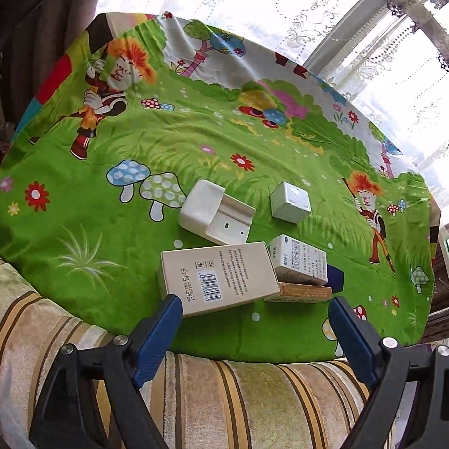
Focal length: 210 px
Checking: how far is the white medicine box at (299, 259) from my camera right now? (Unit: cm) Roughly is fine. About 23 cm from the camera.
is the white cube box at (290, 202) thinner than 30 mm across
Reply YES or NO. NO
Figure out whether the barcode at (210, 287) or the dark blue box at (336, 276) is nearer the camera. Going with the barcode.
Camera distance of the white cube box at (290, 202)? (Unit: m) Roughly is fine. It's about 0.27 m away.
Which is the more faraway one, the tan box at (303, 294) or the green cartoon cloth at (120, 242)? It would be the tan box.
